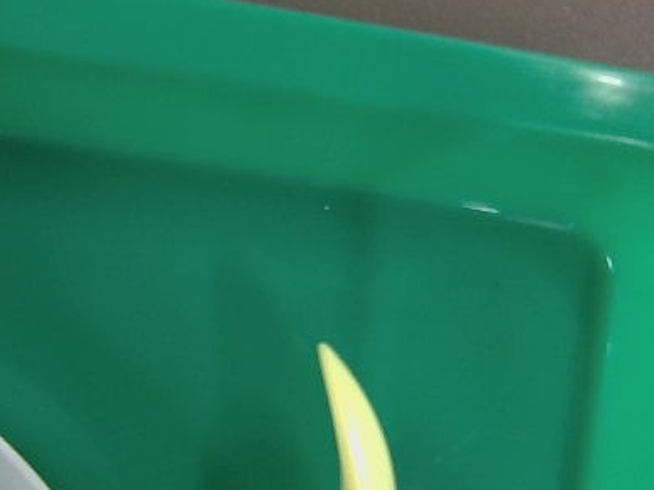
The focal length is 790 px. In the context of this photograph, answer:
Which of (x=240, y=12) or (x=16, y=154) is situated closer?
(x=240, y=12)

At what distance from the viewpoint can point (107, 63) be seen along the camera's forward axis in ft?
0.445

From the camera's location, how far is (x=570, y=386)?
0.564 feet

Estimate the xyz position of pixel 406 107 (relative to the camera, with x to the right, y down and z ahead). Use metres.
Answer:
(0.014, -0.024, 0.142)

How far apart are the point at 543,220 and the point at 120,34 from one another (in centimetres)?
9.5

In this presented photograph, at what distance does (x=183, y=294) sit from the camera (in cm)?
16.3

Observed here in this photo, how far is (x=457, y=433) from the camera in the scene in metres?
0.168

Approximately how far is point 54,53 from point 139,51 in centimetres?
1.5

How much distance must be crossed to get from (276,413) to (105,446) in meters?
0.036

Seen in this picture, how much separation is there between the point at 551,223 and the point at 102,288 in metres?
0.097

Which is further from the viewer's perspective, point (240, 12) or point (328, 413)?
point (328, 413)

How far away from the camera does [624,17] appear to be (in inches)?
7.12

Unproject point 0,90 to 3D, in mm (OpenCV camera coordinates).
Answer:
(-65, -31, 153)

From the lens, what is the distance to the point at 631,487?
165mm

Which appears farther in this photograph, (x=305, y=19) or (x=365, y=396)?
(x=365, y=396)

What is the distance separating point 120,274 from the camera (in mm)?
162

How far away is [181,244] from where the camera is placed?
0.537 ft

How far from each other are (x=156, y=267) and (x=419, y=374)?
6.0 centimetres

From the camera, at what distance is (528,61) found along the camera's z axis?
144 mm

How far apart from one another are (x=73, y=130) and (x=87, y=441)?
0.212 feet

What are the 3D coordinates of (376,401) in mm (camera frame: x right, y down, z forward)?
(10, 33, 166)
